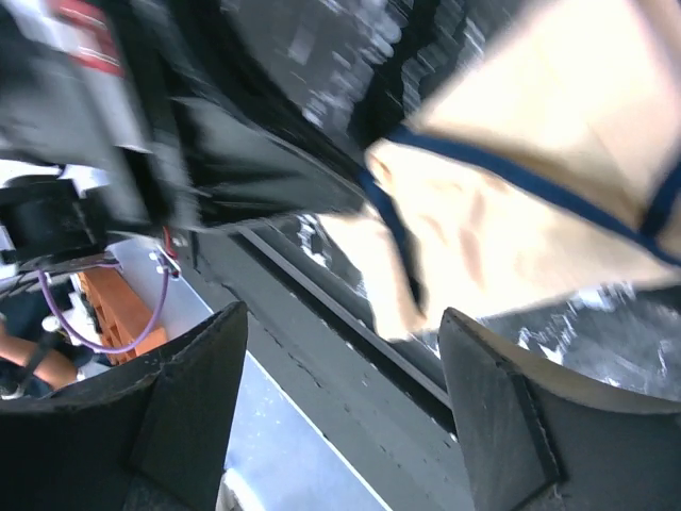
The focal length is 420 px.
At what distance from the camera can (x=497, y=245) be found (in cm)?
16.1

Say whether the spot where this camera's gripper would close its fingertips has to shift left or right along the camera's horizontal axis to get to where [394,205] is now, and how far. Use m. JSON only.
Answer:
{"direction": "right", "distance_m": 0.024}

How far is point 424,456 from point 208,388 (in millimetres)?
194

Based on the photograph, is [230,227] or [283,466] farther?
[283,466]

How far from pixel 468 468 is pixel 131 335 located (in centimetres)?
66.7

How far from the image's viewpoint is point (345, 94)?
0.670 feet

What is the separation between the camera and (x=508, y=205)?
0.500 ft

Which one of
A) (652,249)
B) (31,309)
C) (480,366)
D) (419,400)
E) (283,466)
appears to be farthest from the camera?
(31,309)

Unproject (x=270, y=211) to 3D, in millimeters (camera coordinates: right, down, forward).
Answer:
(-34, -23, 194)

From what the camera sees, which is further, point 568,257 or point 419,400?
point 419,400

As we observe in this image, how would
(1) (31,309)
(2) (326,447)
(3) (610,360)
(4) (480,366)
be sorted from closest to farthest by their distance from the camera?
1. (4) (480,366)
2. (3) (610,360)
3. (2) (326,447)
4. (1) (31,309)

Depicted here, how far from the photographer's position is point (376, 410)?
281 millimetres

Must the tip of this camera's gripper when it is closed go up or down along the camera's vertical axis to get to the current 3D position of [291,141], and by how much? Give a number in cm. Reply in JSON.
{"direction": "up", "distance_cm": 6.6}

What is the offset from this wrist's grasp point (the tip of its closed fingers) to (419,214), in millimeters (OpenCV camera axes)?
(34, -39, 32)

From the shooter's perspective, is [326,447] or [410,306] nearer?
[410,306]

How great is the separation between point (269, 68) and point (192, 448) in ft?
0.696

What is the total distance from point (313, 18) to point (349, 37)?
0.087 ft

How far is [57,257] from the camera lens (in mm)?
380

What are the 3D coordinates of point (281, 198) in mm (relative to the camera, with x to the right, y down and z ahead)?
(-29, -28, 189)

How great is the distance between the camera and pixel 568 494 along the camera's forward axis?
0.219ft

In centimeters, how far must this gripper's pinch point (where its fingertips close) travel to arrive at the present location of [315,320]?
15.5

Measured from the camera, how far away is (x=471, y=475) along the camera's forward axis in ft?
0.360

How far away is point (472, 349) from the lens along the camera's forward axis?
108 mm

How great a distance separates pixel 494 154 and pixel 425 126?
0.032 meters

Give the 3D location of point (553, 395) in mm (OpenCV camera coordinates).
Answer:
(36, 23, 71)

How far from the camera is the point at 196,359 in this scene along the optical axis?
99mm

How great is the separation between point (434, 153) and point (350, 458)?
0.868 feet
